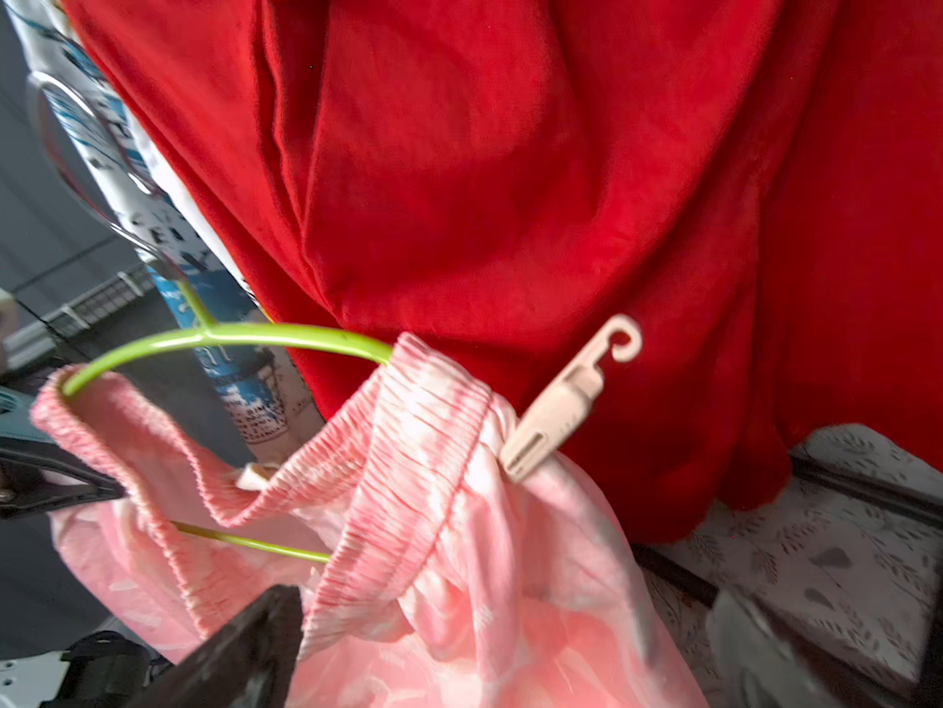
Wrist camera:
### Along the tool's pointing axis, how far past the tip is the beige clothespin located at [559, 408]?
Approximately 2.1in

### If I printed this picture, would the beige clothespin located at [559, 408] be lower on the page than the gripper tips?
No

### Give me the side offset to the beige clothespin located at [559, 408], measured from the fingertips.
0.6in right

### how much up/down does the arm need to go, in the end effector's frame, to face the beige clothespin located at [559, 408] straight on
0.7in up

